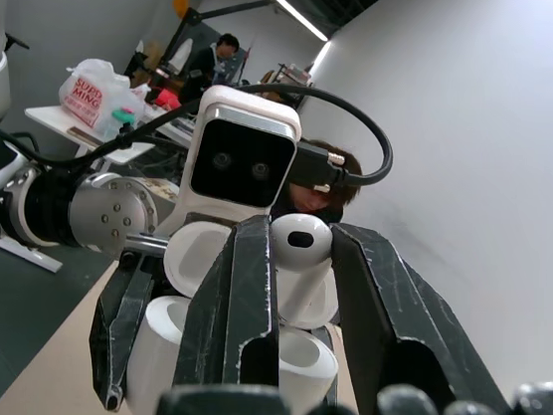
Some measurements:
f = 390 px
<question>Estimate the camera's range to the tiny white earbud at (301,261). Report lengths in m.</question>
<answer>0.099 m</answer>
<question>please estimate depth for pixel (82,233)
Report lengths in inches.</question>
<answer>10.5 in</answer>
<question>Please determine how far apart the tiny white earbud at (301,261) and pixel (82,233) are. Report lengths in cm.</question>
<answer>21.8 cm</answer>
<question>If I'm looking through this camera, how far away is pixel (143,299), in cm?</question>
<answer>13.3 cm</answer>
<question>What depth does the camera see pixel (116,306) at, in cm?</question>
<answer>12.5 cm</answer>
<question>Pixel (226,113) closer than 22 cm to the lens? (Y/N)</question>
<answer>Y</answer>
